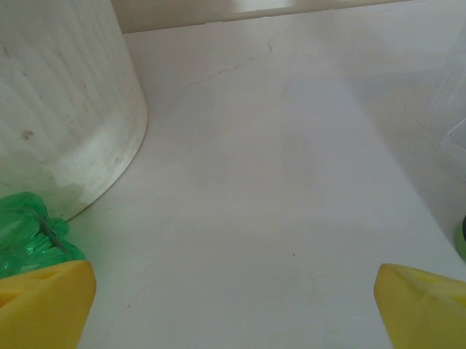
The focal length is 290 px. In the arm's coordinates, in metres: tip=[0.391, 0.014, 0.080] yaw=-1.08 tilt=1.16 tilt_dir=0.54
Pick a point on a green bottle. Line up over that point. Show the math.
Green bottle: pixel (33, 243)
Going straight down, the gripper lands at: (250, 324)
Error right in the image: about -0.101 m
Error up in the image: about 0.027 m
Image right, in the arm's axes = (cos(yaw), sin(yaw)) = (cos(-1.08), sin(-1.08)) = (0.471, -0.882)
Image up, in the arm's axes = (-sin(yaw), cos(yaw)) = (0.882, 0.471)
Move = error right * image right + error up * image up = -0.101 * (0.471, -0.882) + 0.027 * (0.882, 0.471) = (-0.024, 0.102) m
Target = tip + move = (0.391, 0.014) + (-0.024, 0.102) = (0.367, 0.116) m
Length of the move = sqrt((-0.024)^2 + 0.102^2) = 0.105 m
Lined up before moving (within 0.02 m)? 0.105 >= 0.02, so no
